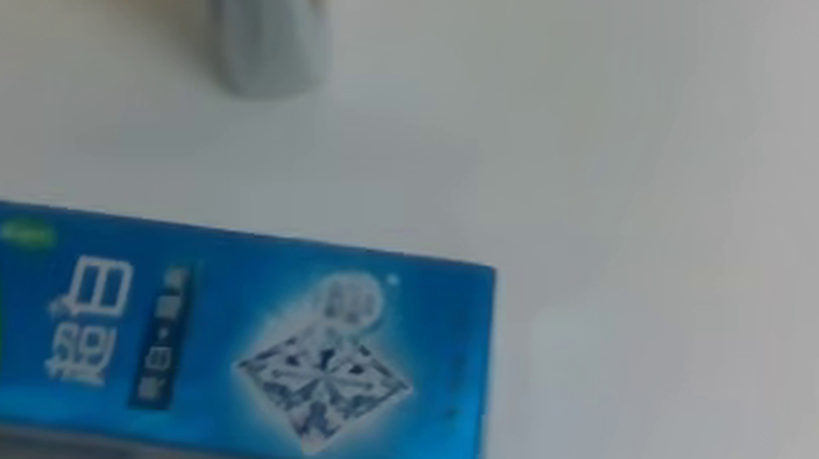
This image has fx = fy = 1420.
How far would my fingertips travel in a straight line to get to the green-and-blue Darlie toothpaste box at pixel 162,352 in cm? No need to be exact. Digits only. 24
